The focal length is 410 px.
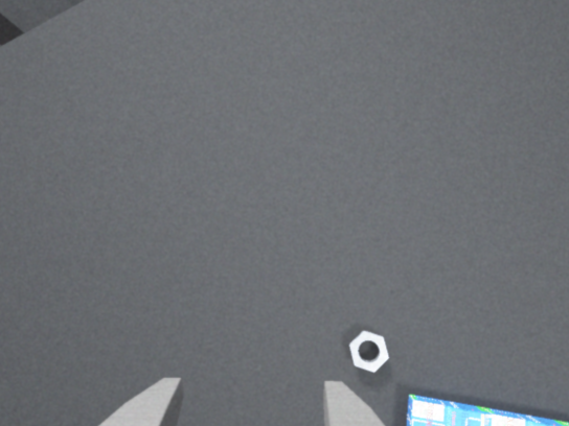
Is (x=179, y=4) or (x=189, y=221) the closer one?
(x=189, y=221)

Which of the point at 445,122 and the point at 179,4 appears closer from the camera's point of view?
the point at 445,122

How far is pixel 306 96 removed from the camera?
1.542 ft

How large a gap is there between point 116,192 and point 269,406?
29.1 cm

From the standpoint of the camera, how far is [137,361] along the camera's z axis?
1.431ft

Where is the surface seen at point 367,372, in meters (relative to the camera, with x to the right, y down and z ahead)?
(0.080, 0.153, 0.395)

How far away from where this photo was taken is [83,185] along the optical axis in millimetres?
494

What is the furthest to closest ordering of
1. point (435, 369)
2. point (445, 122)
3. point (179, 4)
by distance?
point (179, 4) → point (445, 122) → point (435, 369)

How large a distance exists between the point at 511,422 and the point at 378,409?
11.3cm

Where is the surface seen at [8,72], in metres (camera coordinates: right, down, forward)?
(-0.363, -0.186, 0.552)

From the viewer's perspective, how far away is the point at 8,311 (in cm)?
47.5

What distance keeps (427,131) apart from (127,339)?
391mm

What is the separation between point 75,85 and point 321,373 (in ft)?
1.499

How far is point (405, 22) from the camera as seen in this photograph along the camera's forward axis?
0.469 meters

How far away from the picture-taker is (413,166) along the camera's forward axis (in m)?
0.431

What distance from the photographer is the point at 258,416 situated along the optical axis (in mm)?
403

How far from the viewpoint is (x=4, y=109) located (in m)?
0.539

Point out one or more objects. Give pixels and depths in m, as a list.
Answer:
- nut (368, 363): 0.380 m
